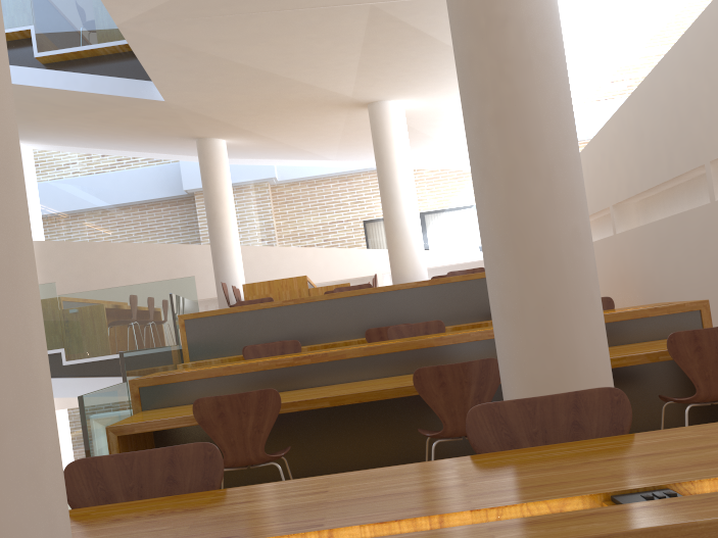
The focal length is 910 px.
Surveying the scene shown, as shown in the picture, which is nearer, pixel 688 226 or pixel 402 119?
pixel 688 226

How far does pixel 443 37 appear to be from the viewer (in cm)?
820

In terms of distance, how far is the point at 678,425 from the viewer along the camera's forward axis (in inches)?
192

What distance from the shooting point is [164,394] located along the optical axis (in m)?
4.91

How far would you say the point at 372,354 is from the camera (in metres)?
4.93

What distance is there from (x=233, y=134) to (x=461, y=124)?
3.14 m

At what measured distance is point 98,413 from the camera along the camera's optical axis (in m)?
4.08

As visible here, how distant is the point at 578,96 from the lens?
30.4ft

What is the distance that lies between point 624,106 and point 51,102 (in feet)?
23.3

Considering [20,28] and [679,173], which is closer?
[679,173]

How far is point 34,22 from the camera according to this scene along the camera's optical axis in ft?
34.4

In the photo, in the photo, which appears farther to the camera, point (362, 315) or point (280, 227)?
point (280, 227)

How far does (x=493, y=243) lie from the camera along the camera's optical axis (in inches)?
139

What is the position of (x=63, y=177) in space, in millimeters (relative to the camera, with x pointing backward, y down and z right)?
(-15102, -1542, -4956)

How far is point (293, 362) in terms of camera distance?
4.92m

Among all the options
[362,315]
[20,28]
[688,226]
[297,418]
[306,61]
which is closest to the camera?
[297,418]

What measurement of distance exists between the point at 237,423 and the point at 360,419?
1.11 metres

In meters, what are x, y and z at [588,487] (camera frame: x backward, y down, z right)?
(-1.46, 0.35, 0.37)

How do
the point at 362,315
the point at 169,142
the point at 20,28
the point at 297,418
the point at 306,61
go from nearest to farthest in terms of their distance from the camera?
the point at 297,418, the point at 362,315, the point at 306,61, the point at 20,28, the point at 169,142

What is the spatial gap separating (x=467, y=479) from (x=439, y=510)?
0.81 feet

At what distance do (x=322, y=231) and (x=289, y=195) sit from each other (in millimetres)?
810

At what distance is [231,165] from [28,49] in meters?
4.83

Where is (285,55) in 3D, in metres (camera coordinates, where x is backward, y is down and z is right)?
(-8.51, -1.99, -0.69)
